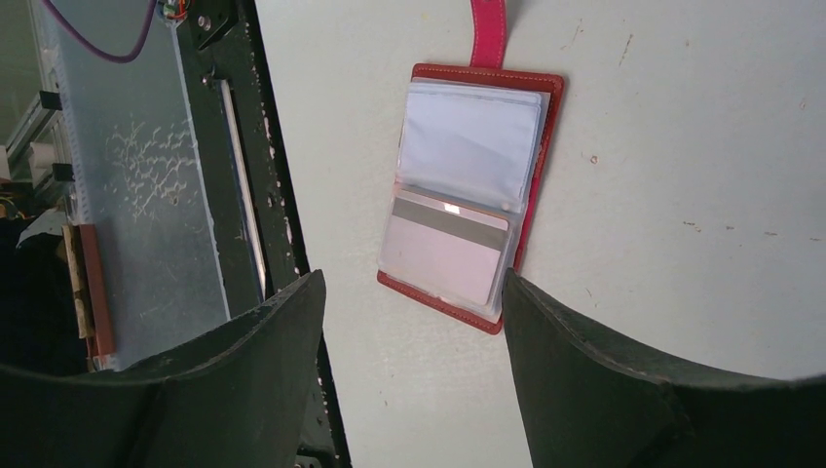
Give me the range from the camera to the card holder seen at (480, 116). ~254 millimetres.
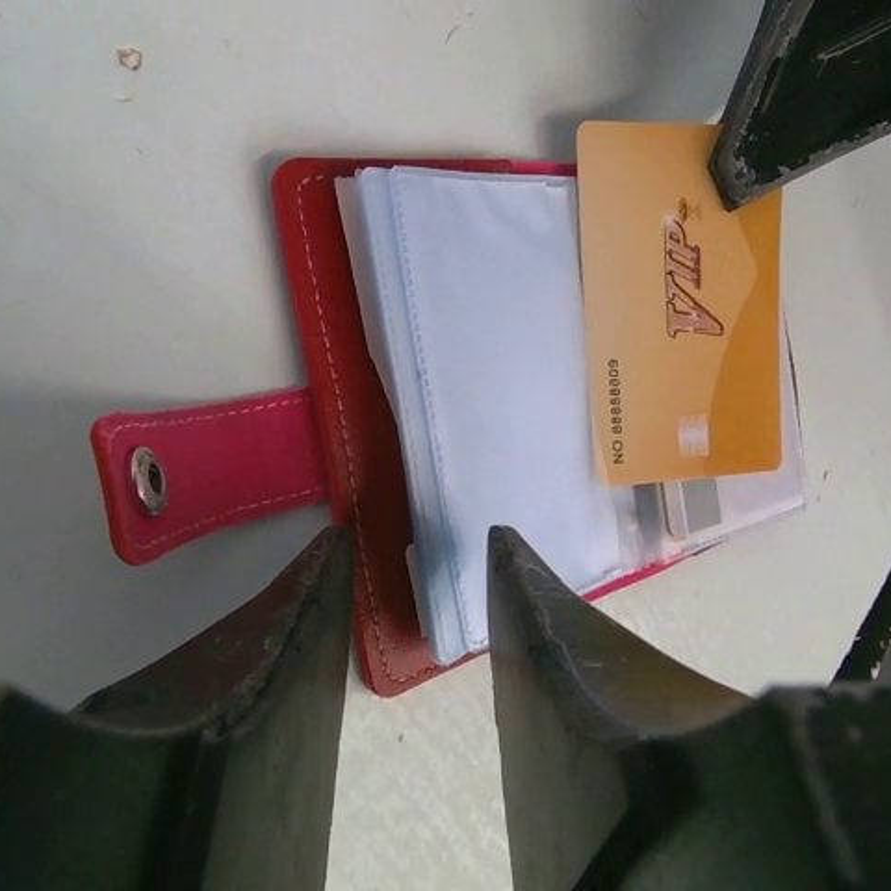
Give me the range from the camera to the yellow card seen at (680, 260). ~191 millimetres.
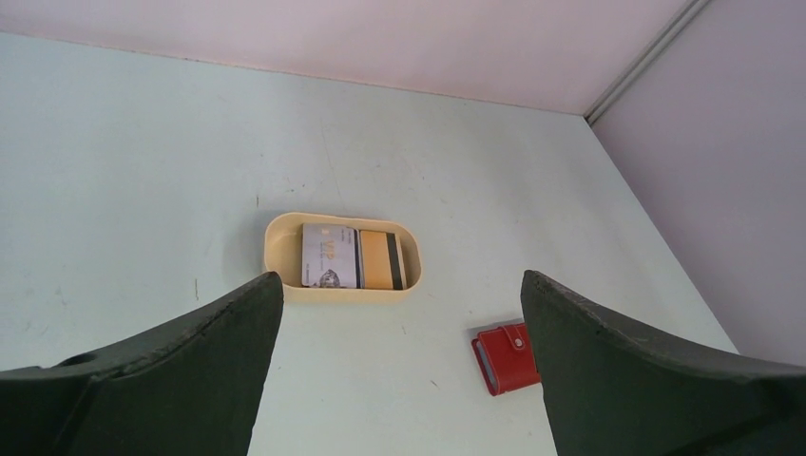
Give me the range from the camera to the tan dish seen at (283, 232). ~487 millimetres.
